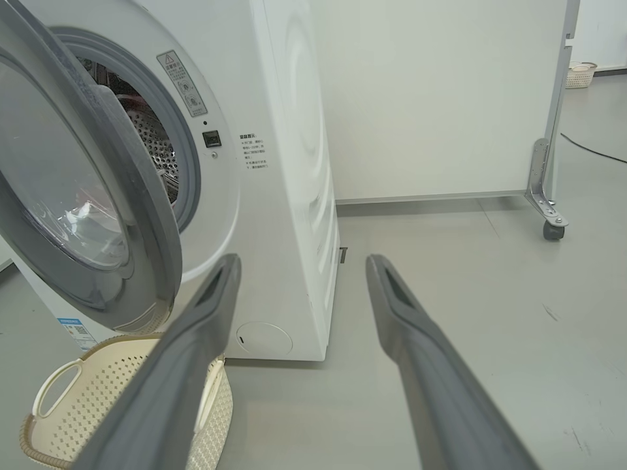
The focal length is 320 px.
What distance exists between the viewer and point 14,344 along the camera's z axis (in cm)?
73.8

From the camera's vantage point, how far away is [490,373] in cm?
54.2

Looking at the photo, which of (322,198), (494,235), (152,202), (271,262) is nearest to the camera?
(152,202)

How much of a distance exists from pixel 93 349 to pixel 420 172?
870mm

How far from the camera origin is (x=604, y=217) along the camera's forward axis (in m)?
0.866

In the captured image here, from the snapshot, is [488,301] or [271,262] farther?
[488,301]

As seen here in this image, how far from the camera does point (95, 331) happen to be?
607mm

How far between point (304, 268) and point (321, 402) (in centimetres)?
23.7

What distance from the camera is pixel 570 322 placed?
1.987ft

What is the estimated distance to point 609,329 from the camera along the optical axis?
0.581 metres

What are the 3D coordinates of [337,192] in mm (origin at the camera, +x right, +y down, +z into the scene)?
(71, -129, 999)

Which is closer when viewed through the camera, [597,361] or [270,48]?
[270,48]

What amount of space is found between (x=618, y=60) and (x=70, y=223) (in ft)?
10.218

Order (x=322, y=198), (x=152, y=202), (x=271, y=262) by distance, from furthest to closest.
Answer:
(x=322, y=198), (x=271, y=262), (x=152, y=202)

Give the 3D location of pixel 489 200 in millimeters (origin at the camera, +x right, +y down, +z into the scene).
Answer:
(529, -106, 1017)

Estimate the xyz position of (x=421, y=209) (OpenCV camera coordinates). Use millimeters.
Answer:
(331, -80, 1034)

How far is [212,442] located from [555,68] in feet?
3.299

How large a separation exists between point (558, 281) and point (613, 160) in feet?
2.499

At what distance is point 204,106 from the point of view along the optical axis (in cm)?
36.5

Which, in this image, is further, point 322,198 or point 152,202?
point 322,198

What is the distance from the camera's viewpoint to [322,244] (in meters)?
0.604

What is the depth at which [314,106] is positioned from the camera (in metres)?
0.598

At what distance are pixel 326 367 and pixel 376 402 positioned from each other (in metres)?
0.106
